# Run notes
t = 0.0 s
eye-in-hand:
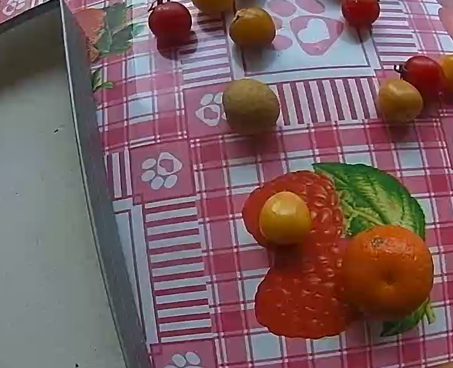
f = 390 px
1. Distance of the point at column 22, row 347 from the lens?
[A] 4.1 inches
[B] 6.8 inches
[B] 6.8 inches
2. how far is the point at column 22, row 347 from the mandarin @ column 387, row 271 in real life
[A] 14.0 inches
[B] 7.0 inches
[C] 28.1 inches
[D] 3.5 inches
[B] 7.0 inches
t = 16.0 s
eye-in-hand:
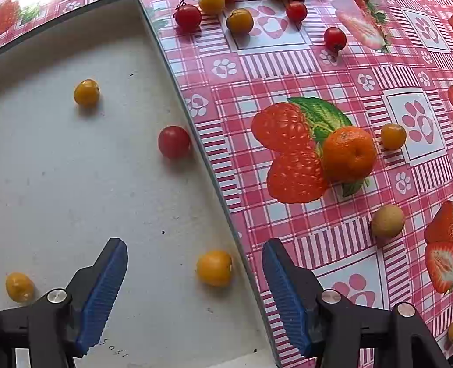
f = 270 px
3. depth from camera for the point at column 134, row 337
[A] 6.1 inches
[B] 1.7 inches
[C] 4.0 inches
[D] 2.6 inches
[A] 6.1 inches
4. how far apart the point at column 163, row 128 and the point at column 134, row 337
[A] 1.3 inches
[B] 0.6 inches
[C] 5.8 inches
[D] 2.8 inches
[C] 5.8 inches
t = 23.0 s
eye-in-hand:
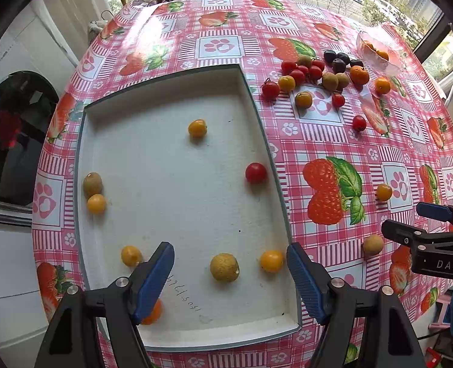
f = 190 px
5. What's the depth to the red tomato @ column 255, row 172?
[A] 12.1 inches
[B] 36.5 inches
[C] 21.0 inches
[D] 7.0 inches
[D] 7.0 inches
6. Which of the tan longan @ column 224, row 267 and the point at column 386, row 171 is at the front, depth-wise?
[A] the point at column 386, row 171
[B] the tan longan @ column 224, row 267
[B] the tan longan @ column 224, row 267
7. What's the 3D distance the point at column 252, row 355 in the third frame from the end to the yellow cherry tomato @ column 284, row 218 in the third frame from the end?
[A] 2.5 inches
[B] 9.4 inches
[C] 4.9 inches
[A] 2.5 inches
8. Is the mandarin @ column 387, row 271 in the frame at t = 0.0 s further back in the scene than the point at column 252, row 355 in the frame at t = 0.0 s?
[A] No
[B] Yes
[A] No
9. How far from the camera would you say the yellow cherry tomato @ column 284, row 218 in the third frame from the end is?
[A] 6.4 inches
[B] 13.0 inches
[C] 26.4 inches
[A] 6.4 inches
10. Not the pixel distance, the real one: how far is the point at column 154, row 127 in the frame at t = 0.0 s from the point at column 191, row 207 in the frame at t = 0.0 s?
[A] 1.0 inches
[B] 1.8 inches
[B] 1.8 inches
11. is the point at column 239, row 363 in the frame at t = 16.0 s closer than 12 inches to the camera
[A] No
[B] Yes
[B] Yes
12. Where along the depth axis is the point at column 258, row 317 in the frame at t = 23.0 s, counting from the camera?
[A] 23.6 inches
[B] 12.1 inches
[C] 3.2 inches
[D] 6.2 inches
[D] 6.2 inches
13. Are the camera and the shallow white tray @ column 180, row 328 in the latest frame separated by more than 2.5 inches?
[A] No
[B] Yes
[B] Yes
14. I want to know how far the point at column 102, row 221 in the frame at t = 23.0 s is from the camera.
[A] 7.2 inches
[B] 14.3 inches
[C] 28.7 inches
[A] 7.2 inches
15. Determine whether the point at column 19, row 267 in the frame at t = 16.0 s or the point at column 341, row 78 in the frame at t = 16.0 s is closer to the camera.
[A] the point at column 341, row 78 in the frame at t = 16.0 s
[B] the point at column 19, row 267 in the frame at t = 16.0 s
[B] the point at column 19, row 267 in the frame at t = 16.0 s
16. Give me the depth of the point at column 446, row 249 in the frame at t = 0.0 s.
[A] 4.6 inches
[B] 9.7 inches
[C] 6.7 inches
[C] 6.7 inches
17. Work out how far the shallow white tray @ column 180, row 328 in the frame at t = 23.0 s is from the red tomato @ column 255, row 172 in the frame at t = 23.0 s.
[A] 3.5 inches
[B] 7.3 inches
[B] 7.3 inches
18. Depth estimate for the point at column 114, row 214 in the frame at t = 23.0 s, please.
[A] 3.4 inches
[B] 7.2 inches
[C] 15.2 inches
[B] 7.2 inches
